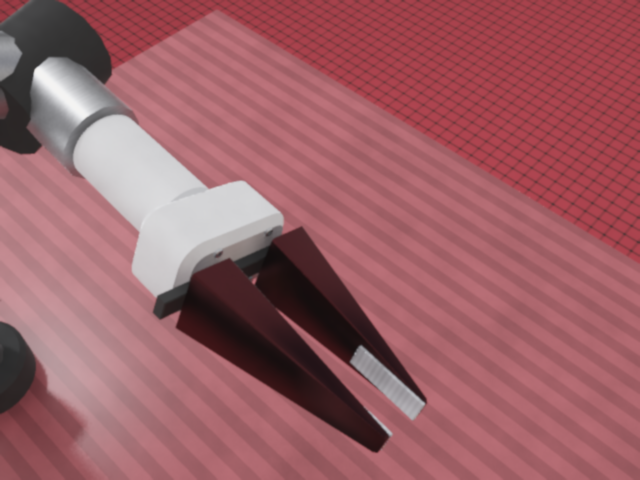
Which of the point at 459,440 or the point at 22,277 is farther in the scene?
the point at 22,277

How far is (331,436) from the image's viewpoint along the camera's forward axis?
57.8 cm

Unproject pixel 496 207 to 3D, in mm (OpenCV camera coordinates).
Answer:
(189, -35, 733)

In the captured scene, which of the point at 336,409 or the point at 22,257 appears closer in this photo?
the point at 336,409

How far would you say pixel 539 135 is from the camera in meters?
2.107

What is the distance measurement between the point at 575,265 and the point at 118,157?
49.8 cm

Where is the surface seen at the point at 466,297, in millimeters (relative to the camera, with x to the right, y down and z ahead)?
(142, 56, 663)

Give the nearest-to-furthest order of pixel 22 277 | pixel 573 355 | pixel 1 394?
1. pixel 1 394
2. pixel 573 355
3. pixel 22 277

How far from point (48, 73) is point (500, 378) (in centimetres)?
44.5

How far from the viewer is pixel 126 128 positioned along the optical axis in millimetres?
359

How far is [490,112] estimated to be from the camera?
7.111 feet

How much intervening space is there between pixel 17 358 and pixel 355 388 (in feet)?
0.951

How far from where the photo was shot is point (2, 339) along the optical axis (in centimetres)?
59.1

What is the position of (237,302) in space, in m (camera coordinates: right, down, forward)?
(-0.036, 0.027, 0.297)

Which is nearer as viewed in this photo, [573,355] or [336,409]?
[336,409]

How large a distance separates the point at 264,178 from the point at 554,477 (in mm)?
412

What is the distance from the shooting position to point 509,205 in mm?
734

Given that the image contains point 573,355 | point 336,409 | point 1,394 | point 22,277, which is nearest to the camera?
point 336,409

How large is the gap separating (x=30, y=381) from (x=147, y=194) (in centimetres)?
34.1

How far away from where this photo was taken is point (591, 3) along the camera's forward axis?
2531mm

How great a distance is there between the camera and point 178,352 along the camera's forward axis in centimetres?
62.4

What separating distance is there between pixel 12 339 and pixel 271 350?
1.270 feet

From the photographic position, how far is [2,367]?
57.5 centimetres
